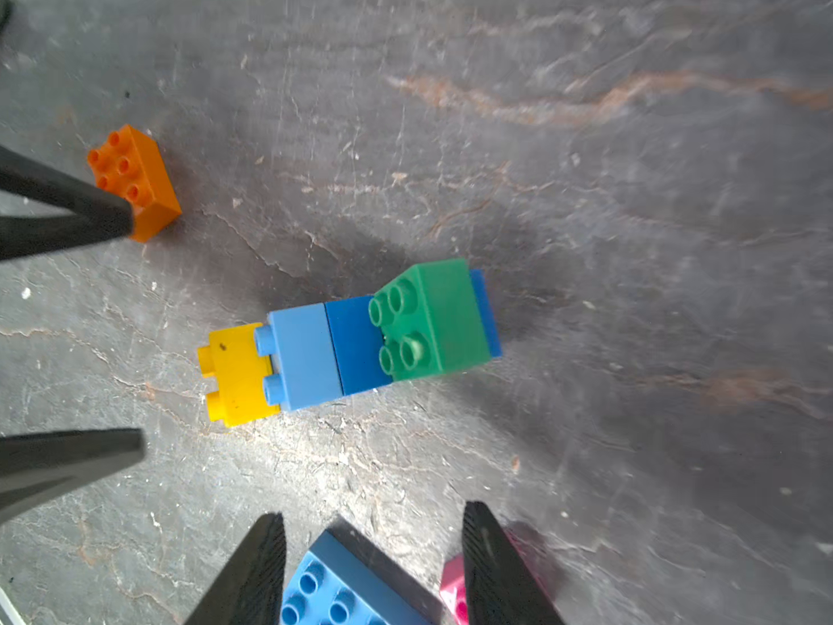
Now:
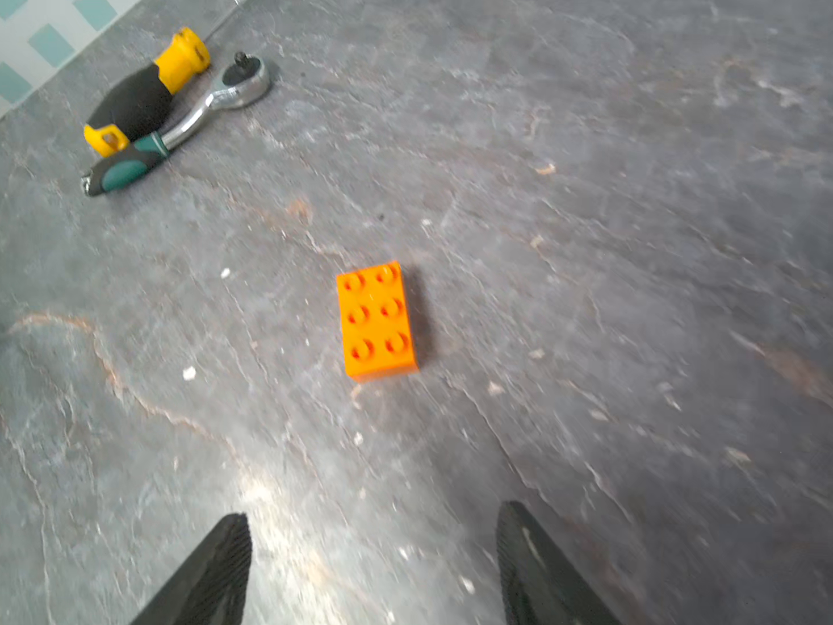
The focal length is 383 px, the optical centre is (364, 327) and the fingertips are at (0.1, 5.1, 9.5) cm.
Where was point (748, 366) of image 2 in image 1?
[401, 101]
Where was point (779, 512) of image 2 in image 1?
[428, 206]
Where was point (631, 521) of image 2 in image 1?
[337, 258]
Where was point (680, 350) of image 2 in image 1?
[355, 110]
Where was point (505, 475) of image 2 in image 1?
[254, 265]
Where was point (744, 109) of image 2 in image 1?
out of view
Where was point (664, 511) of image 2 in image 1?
[357, 241]
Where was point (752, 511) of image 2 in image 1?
[412, 213]
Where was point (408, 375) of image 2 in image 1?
[176, 221]
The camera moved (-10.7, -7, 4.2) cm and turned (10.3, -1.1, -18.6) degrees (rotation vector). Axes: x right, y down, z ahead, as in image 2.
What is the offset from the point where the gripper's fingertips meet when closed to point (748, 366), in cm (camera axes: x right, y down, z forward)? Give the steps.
Match in image 1: (401, 101)
Lens distortion: small
Corrected for the turn = (401, 101) rotated by (-10.3, 1.1, 18.6) degrees = (460, 206)
Disparity in x = 460 - 748 = -288 px
Pixels from centre = 460 - 364 = 96 px
Depth = (focal length · move right - pixels from centre · move ahead) / disparity = (383 · (-10.7) - 96 · 4.2) / (-288) = (-4098.1 - 403.2) / (-288) = -4501.3 / (-288) = 15.6 cm
Right of the camera = (x - centre x) · depth / focal length = (748 - 364) · 15.6 / 383 = 15.6 cm
Down from the camera = (y - centre y) · depth / focal length = (366 - 327) · 15.6 / 383 = 1.6 cm
From the fingertips = (right, down, depth) - fingertips = (15.6, 1.6, 15.6) - (0.1, 5.1, 9.5) = (15.5, -3.5, 6.1) cm
Would closing now pinch that exact spot? no
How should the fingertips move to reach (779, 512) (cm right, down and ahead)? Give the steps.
Match in image 1: (428, 206)
Lens distortion: small
Corrected for the turn = (428, 206) rotated by (-10.3, 1.1, 18.6) degrees = (457, 304)
Disparity in x = 457 - 779 = -322 px
Pixels from centre = 457 - 364 = 93 px
Depth = (focal length · move right - pixels from centre · move ahead) / disparity = (383 · (-10.7) - 93 · 4.2) / (-322) = (-4098.1 - 390.6) / (-322) = -4488.7 / (-322) = 13.9 cm
Right of the camera ≈ 15.1 cm
Down from the camera ≈ 6.3 cm
From the fingertips = (right, down, depth) - fingertips = (15.1, 6.3, 13.9) - (0.1, 5.1, 9.5) = (15.0, 1.2, 4.4) cm
Would closing now pinch that exact spot? no
